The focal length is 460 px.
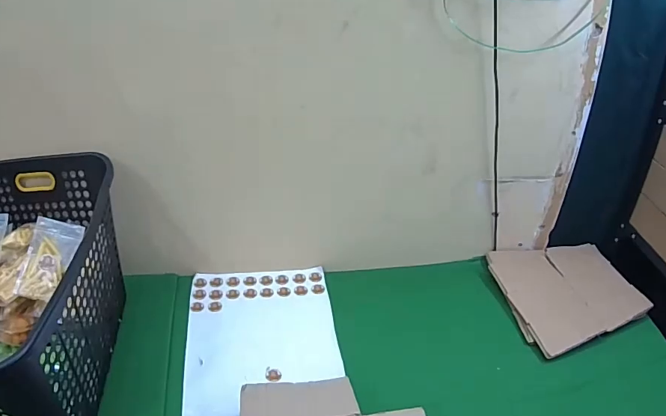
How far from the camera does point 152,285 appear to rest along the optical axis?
1034mm

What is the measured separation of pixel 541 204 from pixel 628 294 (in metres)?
0.364

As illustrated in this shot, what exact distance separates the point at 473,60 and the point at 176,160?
2.064 feet

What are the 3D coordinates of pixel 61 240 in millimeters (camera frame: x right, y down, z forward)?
(-503, 66, 748)

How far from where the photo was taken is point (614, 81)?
950 millimetres

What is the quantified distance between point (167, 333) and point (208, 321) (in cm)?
9.6

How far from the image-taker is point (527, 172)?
1072mm

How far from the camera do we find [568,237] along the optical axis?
4.029ft

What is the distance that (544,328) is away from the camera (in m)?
0.973

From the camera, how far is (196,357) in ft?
2.860

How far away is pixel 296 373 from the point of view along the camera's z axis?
0.853m

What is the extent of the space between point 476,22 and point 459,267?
2.092ft

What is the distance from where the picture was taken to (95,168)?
84.6 cm

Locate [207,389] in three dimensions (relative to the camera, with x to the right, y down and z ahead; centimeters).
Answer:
(-23.5, 35.1, 80.9)

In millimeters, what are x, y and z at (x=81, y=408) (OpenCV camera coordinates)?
(-406, 339, 623)

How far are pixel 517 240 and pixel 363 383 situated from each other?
24.19 inches

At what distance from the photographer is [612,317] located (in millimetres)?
989
